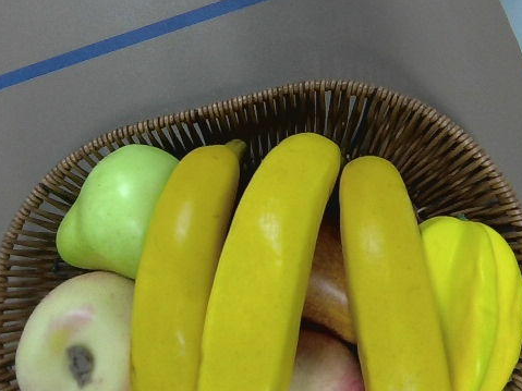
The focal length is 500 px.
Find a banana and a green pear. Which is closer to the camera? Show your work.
Banana: pixel (261, 281), depth ≈ 19.7 cm
Green pear: pixel (100, 232), depth ≈ 26.1 cm
Depths: 19.7 < 26.1
Closer: banana
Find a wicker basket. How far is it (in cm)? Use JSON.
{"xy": [449, 175], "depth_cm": 28.7}
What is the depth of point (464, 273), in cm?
21.9
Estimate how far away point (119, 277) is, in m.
0.271
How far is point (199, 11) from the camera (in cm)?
34.5
